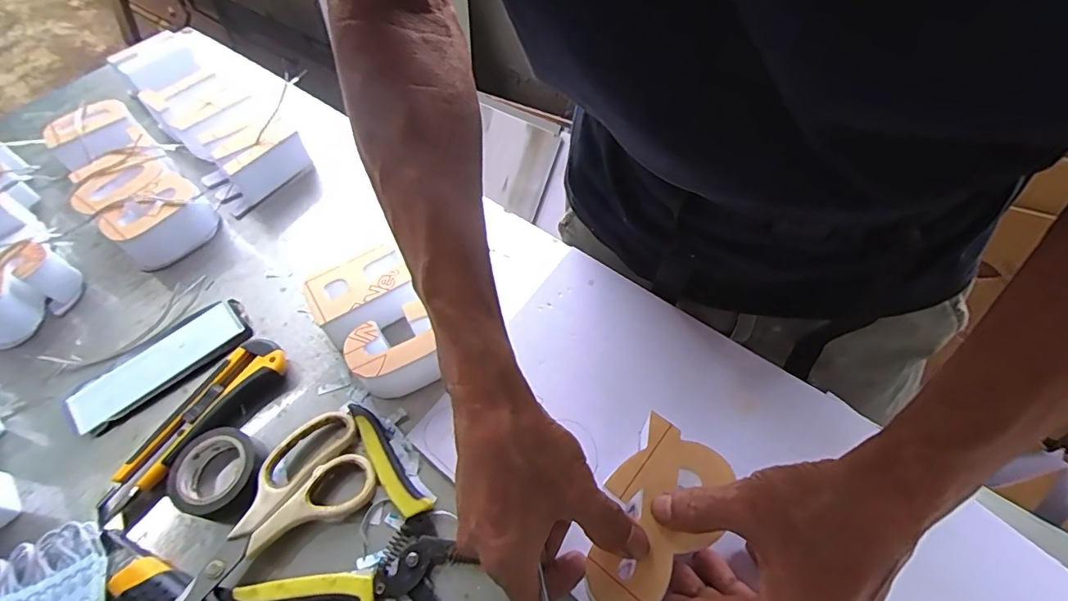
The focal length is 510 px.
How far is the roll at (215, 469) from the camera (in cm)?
36.6
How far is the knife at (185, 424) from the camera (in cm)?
39.2
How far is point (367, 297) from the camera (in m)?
0.408
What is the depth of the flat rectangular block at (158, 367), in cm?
42.6
